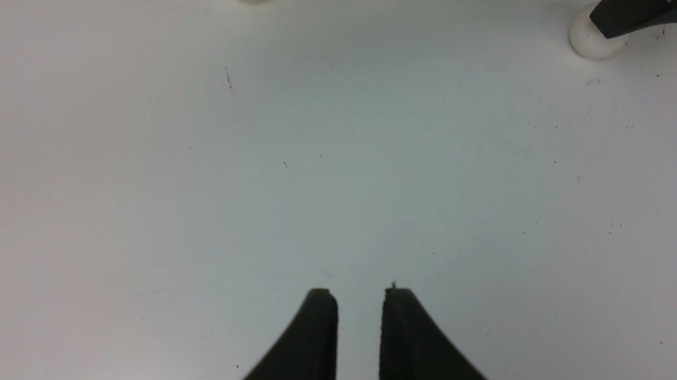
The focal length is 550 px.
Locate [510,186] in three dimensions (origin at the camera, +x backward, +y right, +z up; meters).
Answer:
(-0.374, 0.117, 0.002)

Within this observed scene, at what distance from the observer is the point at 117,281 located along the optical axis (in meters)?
0.319

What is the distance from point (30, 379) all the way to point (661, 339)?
0.371 metres

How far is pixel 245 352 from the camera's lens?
1.032ft

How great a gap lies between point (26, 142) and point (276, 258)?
16.8cm

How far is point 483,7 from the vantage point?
1.401 ft

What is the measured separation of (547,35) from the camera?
42.5 cm

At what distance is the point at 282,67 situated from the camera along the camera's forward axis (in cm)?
38.5

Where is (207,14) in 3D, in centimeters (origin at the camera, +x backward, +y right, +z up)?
(-39.2, -9.2, 12.3)

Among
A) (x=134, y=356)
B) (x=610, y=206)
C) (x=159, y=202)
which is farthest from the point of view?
(x=610, y=206)

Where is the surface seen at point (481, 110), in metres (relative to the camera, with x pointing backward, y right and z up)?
(-0.393, 0.102, 0.057)

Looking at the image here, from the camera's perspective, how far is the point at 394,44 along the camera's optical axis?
40.4 cm

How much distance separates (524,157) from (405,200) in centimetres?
9.4

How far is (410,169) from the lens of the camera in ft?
1.212

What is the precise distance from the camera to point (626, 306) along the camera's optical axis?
0.354m

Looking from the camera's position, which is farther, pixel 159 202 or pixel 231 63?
pixel 231 63

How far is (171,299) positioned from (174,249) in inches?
1.17

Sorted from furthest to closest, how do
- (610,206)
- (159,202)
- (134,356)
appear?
1. (610,206)
2. (159,202)
3. (134,356)

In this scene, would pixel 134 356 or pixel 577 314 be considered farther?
pixel 577 314

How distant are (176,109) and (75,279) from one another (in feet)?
0.397

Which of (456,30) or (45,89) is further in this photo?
(456,30)

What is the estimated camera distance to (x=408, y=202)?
36.0 centimetres

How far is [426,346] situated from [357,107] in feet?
0.995
